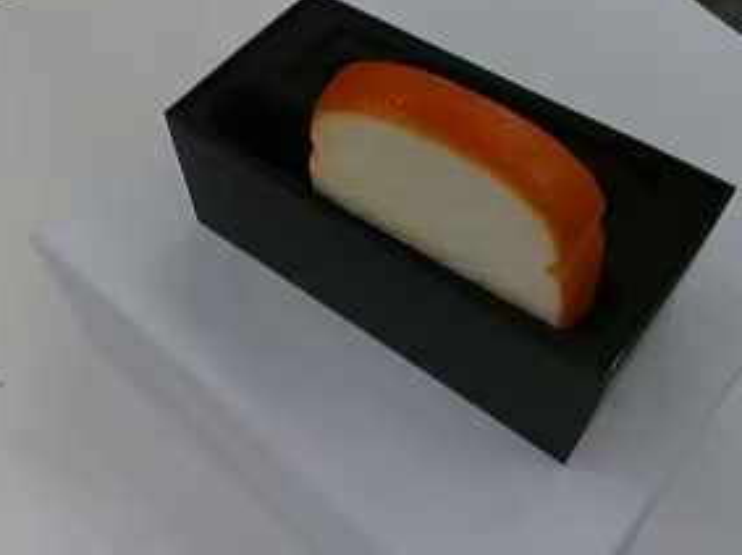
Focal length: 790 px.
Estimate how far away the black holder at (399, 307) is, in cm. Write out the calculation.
Actual span ≈ 19.1 cm
Opposite edges: (226, 61), (646, 324)
Span in the image = √((646 − 226)² + (324 − 61)²) = 496 px
Depth = focal length × actual span ÷ span in the image = 790 × 19.1 ÷ 496 = 30.4 cm
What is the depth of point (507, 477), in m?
0.30
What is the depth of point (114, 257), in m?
0.36
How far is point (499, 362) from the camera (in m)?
0.28
